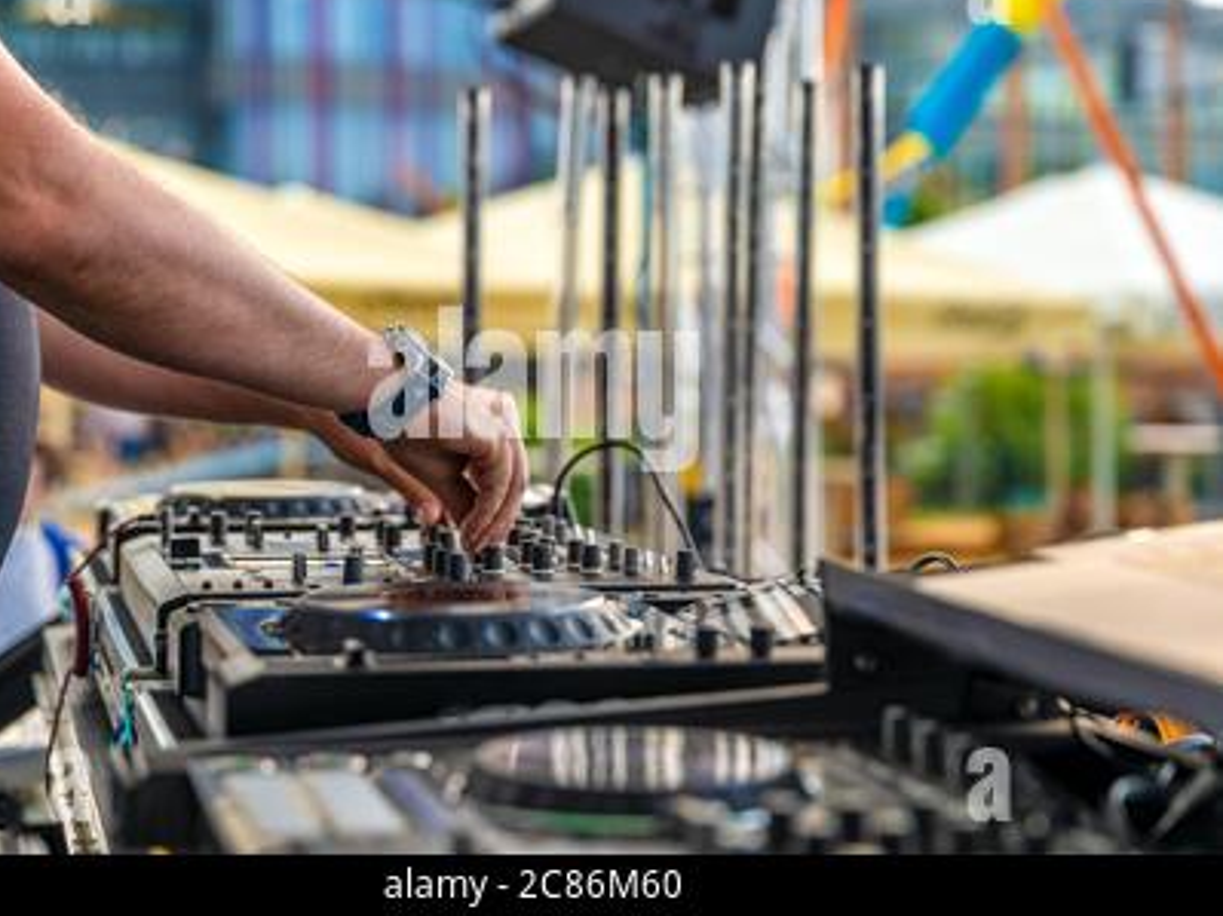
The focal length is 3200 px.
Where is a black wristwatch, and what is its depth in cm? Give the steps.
Position in the image: (403, 387)
Endpoints: (369, 436), (427, 344)
Span in pixels = sqrt((427 - 369)**2 + (436 - 344)**2) = 109 px
Real span ~ 7.1 cm
Distance from the camera = focal length * real span / span in pixels = 3200 * 7.1 / 109 = 208.4 cm
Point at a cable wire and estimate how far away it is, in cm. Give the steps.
Position in the image: (654, 476)
Endpoints: (565, 464), (700, 552)
Span in pixels = sqrt((700 - 565)**2 + (552 - 464)**2) = 161 px
Real span ~ 12.8 cm
Distance from the camera = focal length * real span / span in pixels = 3200 * 12.8 / 161 = 254.4 cm
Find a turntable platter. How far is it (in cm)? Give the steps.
Position in the image: (455, 620)
Endpoints: (280, 623), (629, 620)
Span in pixels = sqrt((629 - 280)**2 + (623 - 620)**2) = 349 px
Real span ~ 19.7 cm
Distance from the camera = focal length * real span / span in pixels = 3200 * 19.7 / 349 = 180.6 cm
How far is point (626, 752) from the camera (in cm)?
156.5
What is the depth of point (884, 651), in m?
1.681
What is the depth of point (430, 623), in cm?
178.8
